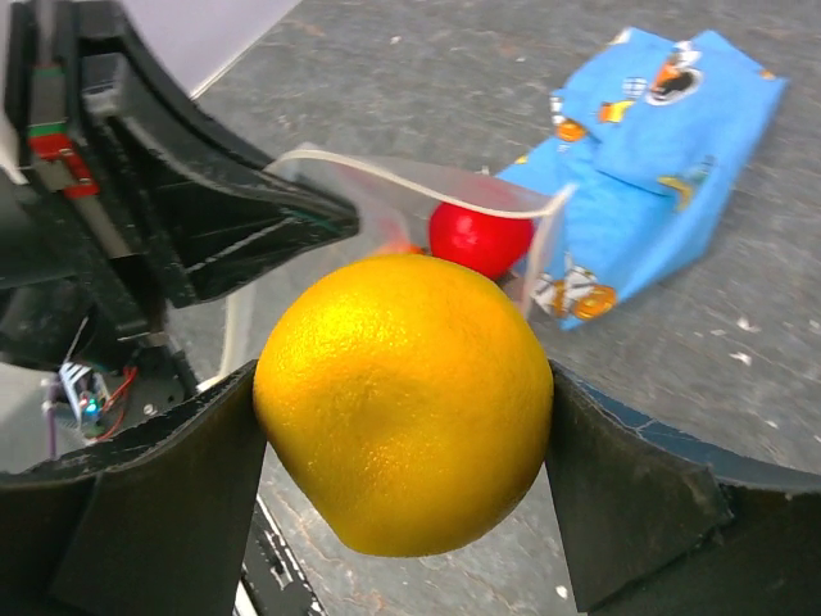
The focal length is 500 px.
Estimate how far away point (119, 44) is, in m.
0.14
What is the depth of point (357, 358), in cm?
10.4
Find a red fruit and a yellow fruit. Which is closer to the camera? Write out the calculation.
Red fruit: pixel (482, 243), depth ≈ 34.5 cm
Yellow fruit: pixel (403, 381), depth ≈ 10.3 cm
Depths: 10.3 < 34.5
Closer: yellow fruit
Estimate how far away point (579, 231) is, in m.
0.40
